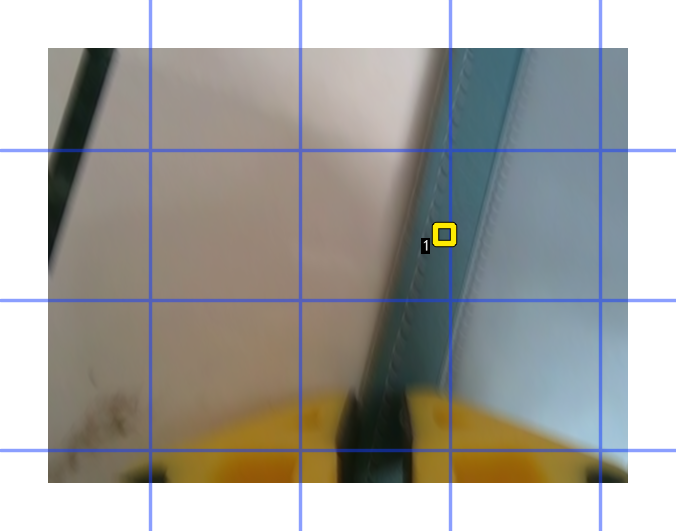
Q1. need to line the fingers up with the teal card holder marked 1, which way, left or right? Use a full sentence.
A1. Measured against the claw, the teal card holder marked 1 lies right.

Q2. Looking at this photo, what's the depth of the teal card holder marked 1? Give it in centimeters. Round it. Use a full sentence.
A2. In this image, the depth of the teal card holder marked 1 is roughly 9 cm.

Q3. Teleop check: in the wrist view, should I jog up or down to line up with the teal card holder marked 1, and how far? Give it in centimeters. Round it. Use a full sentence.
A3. In the eye-in-hand camera, the up/down gap between the gripper's aim and the teal card holder marked 1 is 3 cm up.

